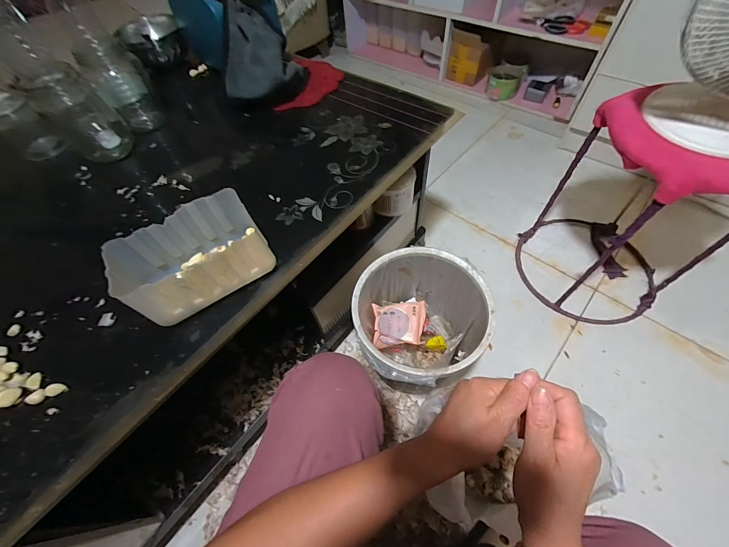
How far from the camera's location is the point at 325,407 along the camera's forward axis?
0.306 meters

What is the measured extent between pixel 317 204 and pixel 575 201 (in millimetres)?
1115

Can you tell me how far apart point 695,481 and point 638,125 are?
73.8 cm

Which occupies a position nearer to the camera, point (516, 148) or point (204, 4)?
point (204, 4)

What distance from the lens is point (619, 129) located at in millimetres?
574

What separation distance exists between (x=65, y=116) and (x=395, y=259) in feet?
2.202

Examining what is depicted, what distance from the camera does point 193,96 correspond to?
835 millimetres

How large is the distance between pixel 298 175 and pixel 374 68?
5.232ft

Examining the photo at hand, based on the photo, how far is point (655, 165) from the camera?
522 mm

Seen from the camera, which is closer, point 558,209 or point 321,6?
point 558,209

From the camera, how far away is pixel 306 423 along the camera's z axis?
0.992ft

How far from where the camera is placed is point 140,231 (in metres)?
0.375

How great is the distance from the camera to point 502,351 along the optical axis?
0.828 metres

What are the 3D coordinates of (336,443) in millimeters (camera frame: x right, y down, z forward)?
(-27, 163, 297)

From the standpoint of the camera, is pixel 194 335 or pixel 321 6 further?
pixel 321 6

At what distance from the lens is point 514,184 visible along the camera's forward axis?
114.3 centimetres

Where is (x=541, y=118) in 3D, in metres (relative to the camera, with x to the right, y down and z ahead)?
(0.781, -0.684, 1.364)

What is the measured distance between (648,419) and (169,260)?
3.356ft

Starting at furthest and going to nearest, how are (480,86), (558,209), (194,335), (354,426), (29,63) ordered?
(480,86)
(558,209)
(29,63)
(194,335)
(354,426)

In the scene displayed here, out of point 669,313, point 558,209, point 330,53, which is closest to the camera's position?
point 669,313

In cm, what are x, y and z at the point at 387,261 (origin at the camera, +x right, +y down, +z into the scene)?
(4.8, -2.5, 64.4)

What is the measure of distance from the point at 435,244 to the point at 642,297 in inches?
22.90

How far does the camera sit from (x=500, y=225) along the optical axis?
102.9 centimetres
